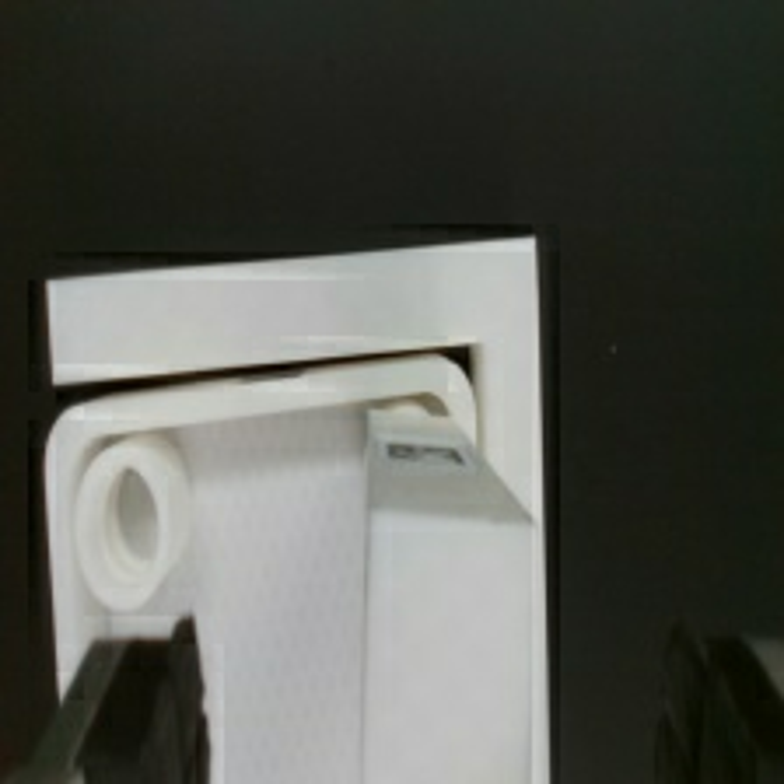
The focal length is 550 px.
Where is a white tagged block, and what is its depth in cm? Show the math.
Pixel: (449, 568)
Edge pixels: (370, 598), (531, 600)
Size in pixels = √((531 − 370)² + (600 − 598)²) = 161 px
Physical size ≈ 2.9 cm
Distance from the camera = focal length × physical size ÷ size in pixels = 550 × 2.9 ÷ 161 = 9.9 cm
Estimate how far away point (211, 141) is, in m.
0.216
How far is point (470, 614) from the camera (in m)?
0.100
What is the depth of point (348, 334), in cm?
19.8
